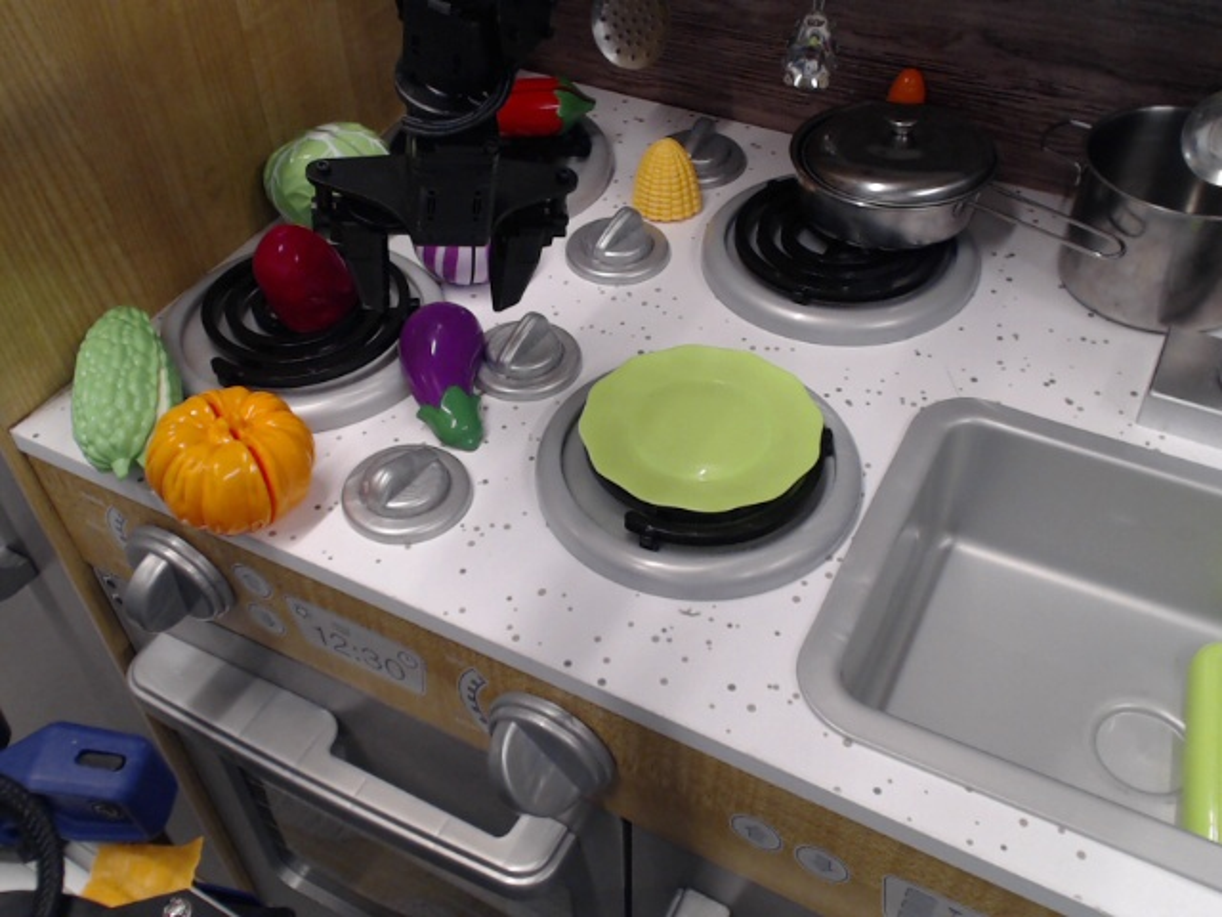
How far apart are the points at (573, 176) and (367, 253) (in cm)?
8.6
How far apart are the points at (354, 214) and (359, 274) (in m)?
0.03
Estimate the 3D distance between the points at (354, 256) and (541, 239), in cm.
7.3
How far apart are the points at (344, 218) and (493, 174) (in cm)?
7.2
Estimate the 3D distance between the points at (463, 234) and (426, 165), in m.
0.04
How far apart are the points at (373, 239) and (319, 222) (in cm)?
2.2
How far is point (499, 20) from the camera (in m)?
0.37
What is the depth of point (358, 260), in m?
0.45
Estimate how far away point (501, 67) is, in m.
0.40
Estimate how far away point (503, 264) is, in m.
0.48
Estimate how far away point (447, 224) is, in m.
0.42
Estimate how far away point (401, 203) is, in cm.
43.0
